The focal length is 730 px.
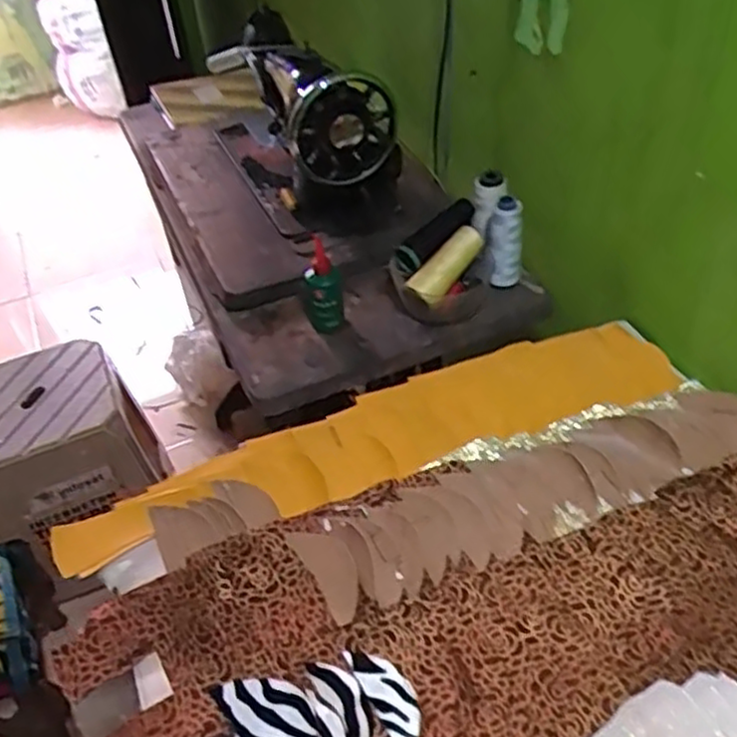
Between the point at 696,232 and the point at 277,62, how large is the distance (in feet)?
2.157

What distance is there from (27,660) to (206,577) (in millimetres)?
646

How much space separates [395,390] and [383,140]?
0.357m

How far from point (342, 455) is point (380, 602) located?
0.160 metres

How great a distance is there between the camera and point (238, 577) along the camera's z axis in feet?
2.080

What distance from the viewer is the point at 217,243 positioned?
1.041m

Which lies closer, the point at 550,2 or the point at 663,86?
the point at 663,86

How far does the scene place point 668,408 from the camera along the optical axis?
0.749 metres

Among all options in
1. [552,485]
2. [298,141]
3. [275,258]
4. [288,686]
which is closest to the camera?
[288,686]

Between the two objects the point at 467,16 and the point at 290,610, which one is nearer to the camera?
the point at 290,610

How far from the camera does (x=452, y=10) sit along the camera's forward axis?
3.176 ft

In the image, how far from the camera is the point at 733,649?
1.853 feet

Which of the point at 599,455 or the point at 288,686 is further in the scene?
the point at 599,455

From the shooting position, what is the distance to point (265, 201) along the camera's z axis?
1096mm

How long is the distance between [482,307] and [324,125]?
291 millimetres

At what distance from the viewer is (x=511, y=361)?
31.61 inches

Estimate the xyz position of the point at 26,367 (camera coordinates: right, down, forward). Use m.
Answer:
(-0.668, -0.003, 1.424)

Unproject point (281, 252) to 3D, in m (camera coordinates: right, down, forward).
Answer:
(-0.120, -0.160, 1.009)

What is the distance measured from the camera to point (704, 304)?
2.458 feet

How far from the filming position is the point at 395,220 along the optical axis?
1041 millimetres

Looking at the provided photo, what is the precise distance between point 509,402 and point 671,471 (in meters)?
0.181

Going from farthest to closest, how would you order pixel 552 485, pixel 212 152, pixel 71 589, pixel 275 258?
pixel 71 589 > pixel 212 152 > pixel 275 258 > pixel 552 485

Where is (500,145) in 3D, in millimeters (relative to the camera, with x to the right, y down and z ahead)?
(185, -313, 1025)
